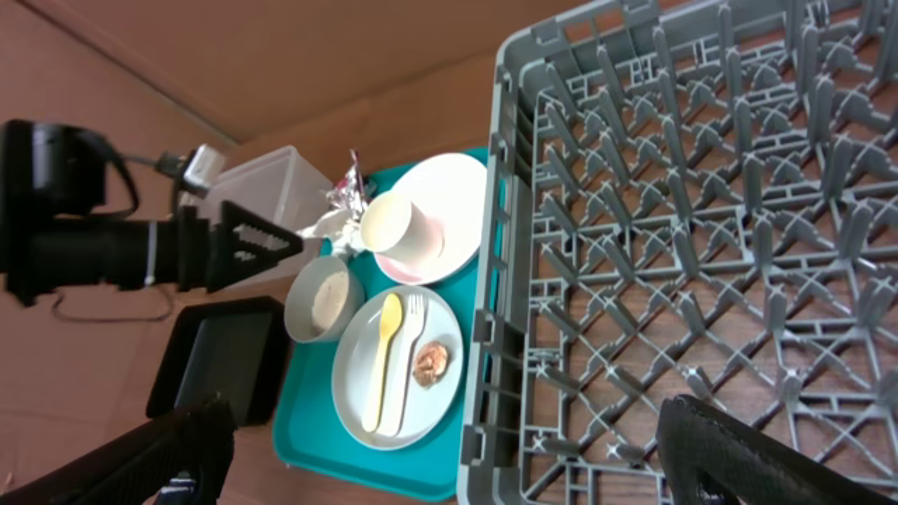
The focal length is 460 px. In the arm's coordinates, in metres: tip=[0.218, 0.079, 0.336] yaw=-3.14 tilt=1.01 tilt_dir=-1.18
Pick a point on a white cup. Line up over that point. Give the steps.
White cup: at (400, 236)
Going straight down, the gripper lands at: (668, 465)
Offset right in the picture ~ -0.218 m
Offset up in the picture ~ 0.229 m
Picture right, in the arm's axes = (cos(yaw), sin(yaw)) = (cos(-3.14), sin(-3.14)) = (-1.000, -0.002)
Picture up, in the arm's axes = (-sin(yaw), cos(yaw)) = (0.002, -1.000)
Move = offset right * picture right + offset up * picture up = -0.218 * (-1.000, -0.002) + 0.229 * (0.002, -1.000) = (0.218, -0.229) m
Target = tip + move = (0.218, 0.079) + (0.218, -0.229) = (0.436, -0.150) m
Length of the move = sqrt(0.218**2 + (-0.229)**2) = 0.316 m
Lined up to begin with (within 0.02 m)? 0.316 >= 0.02, so no
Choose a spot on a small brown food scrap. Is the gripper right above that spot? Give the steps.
Small brown food scrap: at (431, 359)
Going straight down, the gripper lands at: (668, 465)
Offset right in the picture ~ -0.217 m
Offset up in the picture ~ 0.107 m
Picture right, in the arm's axes = (cos(yaw), sin(yaw)) = (cos(-3.14), sin(-3.14)) = (-1.000, -0.002)
Picture up, in the arm's axes = (-sin(yaw), cos(yaw)) = (0.002, -1.000)
Move = offset right * picture right + offset up * picture up = -0.217 * (-1.000, -0.002) + 0.107 * (0.002, -1.000) = (0.217, -0.107) m
Target = tip + move = (0.218, 0.079) + (0.217, -0.107) = (0.435, -0.028) m
Length of the move = sqrt(0.217**2 + (-0.107)**2) = 0.242 m
Lined up (within 0.02 m)? 0.242 >= 0.02, so no
